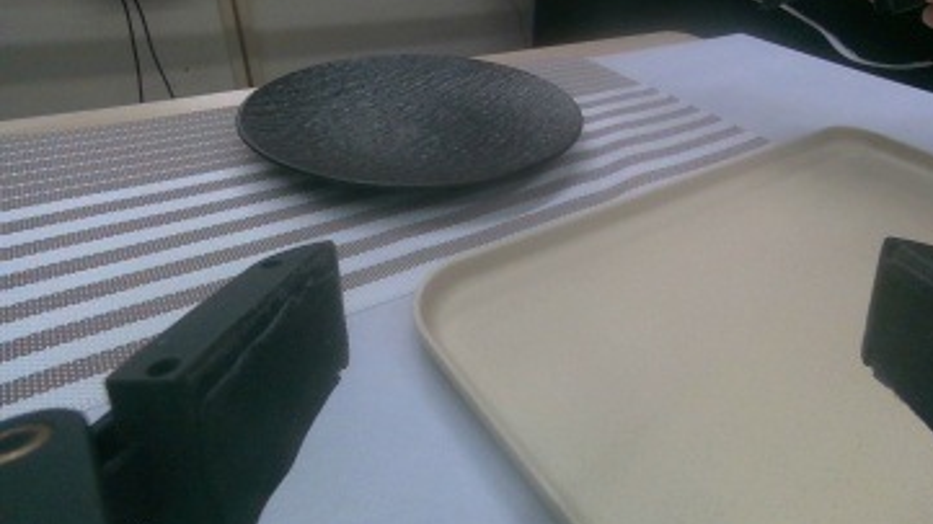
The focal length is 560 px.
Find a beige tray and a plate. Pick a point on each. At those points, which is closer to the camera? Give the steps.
Beige tray: at (644, 336), depth: about 23.1 cm
Plate: at (381, 120), depth: about 37.1 cm
Depths: 23.1 < 37.1
Answer: beige tray
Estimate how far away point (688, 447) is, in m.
0.188
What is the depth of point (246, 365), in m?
0.064
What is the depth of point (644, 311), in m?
0.244
